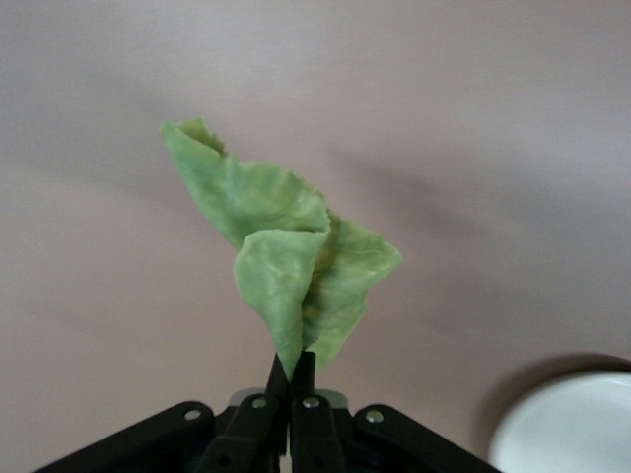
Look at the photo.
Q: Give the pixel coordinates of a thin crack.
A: I can't tell, because I don't see any thin crack.
Q: Find the distance between the spot at x=260, y=229 and the camera. Give it in millimetres. Tell me briefly.
A: 136 mm or so.
Q: Where in the image can you see the wrinkled green lettuce?
A: x=286, y=251
Q: How far is the spot at x=132, y=352 from where the picture was taken in millimetres? Tell me briefly.
A: It's roughly 421 mm from the lens.
